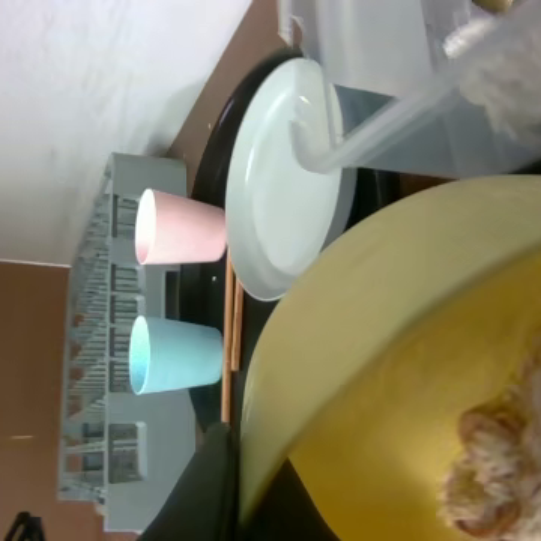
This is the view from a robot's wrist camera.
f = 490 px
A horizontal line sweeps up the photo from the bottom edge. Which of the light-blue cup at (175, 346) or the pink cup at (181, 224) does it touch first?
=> The light-blue cup
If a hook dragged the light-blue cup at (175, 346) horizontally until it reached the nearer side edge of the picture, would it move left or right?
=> Left
